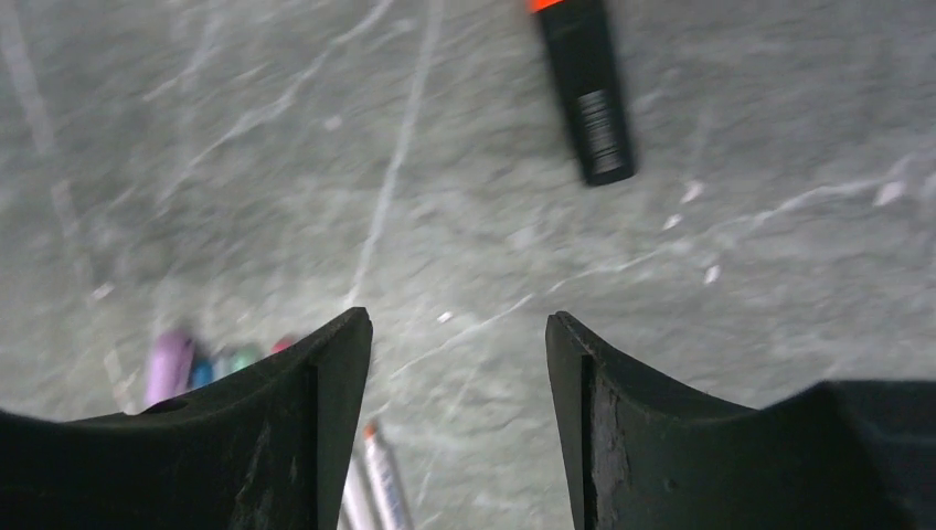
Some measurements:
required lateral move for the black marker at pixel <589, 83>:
right
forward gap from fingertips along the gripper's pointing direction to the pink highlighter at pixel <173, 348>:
2.0 inches
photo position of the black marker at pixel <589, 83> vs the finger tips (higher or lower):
higher
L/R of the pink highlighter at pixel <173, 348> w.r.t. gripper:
left
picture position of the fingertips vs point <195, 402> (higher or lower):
higher
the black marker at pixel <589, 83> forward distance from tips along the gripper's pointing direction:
3.7 inches
